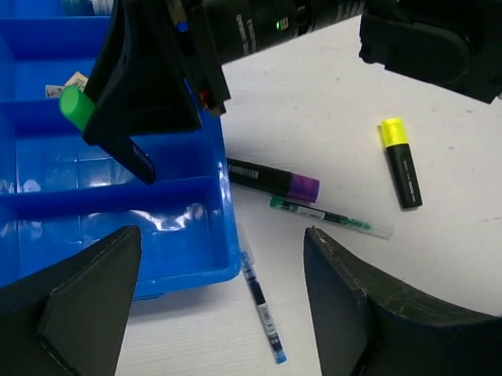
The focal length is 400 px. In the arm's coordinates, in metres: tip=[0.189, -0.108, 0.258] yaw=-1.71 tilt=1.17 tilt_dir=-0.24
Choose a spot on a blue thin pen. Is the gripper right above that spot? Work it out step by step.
Blue thin pen: at (268, 332)
Where the gripper would land: (173, 276)
Error right in the image: about 0.093 m
Error up in the image: about -0.052 m
Image right, in the arm's axes = (cos(yaw), sin(yaw)) = (cos(-1.71), sin(-1.71)) = (-0.139, -0.990)
Image up, in the arm's axes = (-sin(yaw), cos(yaw)) = (0.990, -0.139)
Move = error right * image right + error up * image up = 0.093 * (-0.139, -0.990) + (-0.052) * (0.990, -0.139) = (-0.064, -0.085) m
Goal = tip + move = (0.189, -0.108) + (-0.064, -0.085) = (0.125, -0.193) m
Distance to move = sqrt((-0.064)^2 + (-0.085)^2) = 0.106 m
Lined up (within 0.02 m)? 0.106 >= 0.02, so no
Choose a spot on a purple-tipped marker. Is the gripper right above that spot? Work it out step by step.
Purple-tipped marker: at (275, 181)
Where the gripper would land: (173, 276)
Error right in the image: about 0.099 m
Error up in the image: about 0.098 m
Image right, in the arm's axes = (cos(yaw), sin(yaw)) = (cos(-1.71), sin(-1.71)) = (-0.139, -0.990)
Image up, in the arm's axes = (-sin(yaw), cos(yaw)) = (0.990, -0.139)
Move = error right * image right + error up * image up = 0.099 * (-0.139, -0.990) + 0.098 * (0.990, -0.139) = (0.083, -0.112) m
Goal = tip + move = (0.189, -0.108) + (0.083, -0.112) = (0.272, -0.220) m
Distance to move = sqrt(0.083^2 + (-0.112)^2) = 0.139 m
Lined up (within 0.02 m)? 0.139 >= 0.02, so no
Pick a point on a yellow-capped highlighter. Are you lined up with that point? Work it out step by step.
Yellow-capped highlighter: at (395, 135)
Where the gripper would land: (173, 276)
Error right in the image: about 0.242 m
Error up in the image: about 0.161 m
Image right, in the arm's axes = (cos(yaw), sin(yaw)) = (cos(-1.71), sin(-1.71)) = (-0.139, -0.990)
Image up, in the arm's axes = (-sin(yaw), cos(yaw)) = (0.990, -0.139)
Move = error right * image right + error up * image up = 0.242 * (-0.139, -0.990) + 0.161 * (0.990, -0.139) = (0.126, -0.262) m
Goal = tip + move = (0.189, -0.108) + (0.126, -0.262) = (0.315, -0.370) m
Distance to move = sqrt(0.126^2 + (-0.262)^2) = 0.291 m
Lined up (within 0.02 m)? 0.291 >= 0.02, so no
